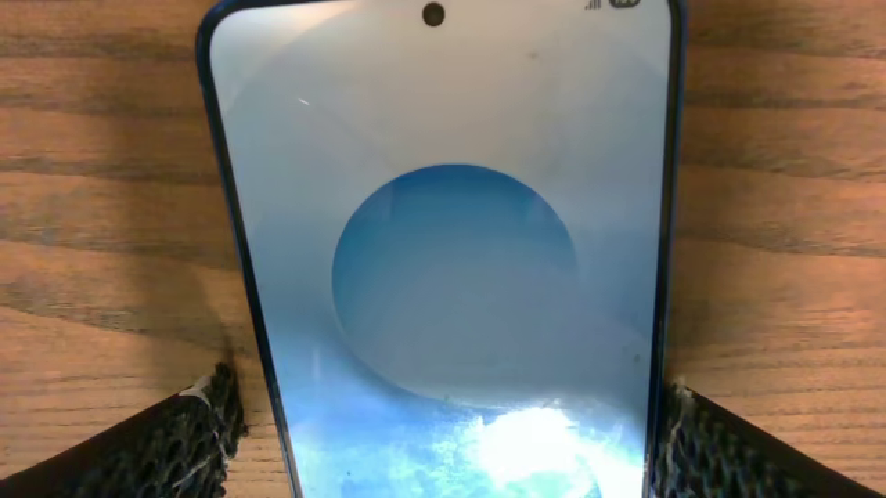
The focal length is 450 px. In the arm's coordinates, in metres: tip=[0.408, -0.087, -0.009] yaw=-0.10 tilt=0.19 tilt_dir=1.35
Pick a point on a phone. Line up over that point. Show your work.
Phone: at (445, 130)
Spot straight below the gripper: (442, 408)
Gap right in the picture ≈ 0.000 m
Gap up in the picture ≈ 0.057 m
Picture right, in the arm's axes = (cos(yaw), sin(yaw)) = (cos(-0.10), sin(-0.10)) = (0.995, -0.100)
Picture up, in the arm's axes = (-sin(yaw), cos(yaw)) = (0.100, 0.995)
Move = gap right × picture right + gap up × picture up = 0.000 × (0.995, -0.100) + 0.057 × (0.100, 0.995) = (0.006, 0.057) m
Goal = tip + move = (0.408, -0.087) + (0.006, 0.057) = (0.414, -0.030) m
Length of the move = √(0.006² + 0.057²) = 0.057 m
Lined up before moving (within 0.02 m)? 0.057 ≥ 0.02, so no
